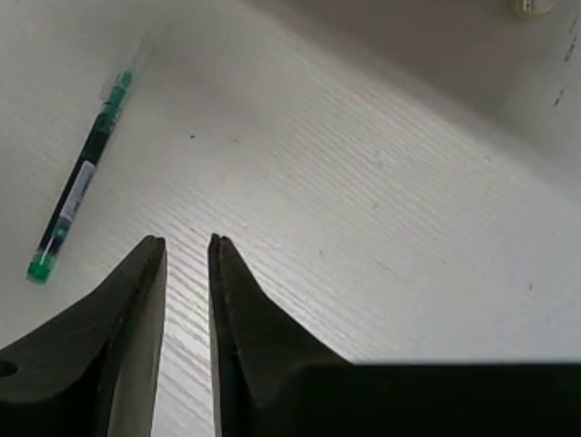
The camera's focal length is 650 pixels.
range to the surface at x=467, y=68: 368 mm
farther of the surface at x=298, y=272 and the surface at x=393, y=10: the surface at x=393, y=10
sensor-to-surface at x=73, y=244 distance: 290 mm
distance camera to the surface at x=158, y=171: 311 mm
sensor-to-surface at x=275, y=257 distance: 306 mm
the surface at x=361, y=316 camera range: 304 mm
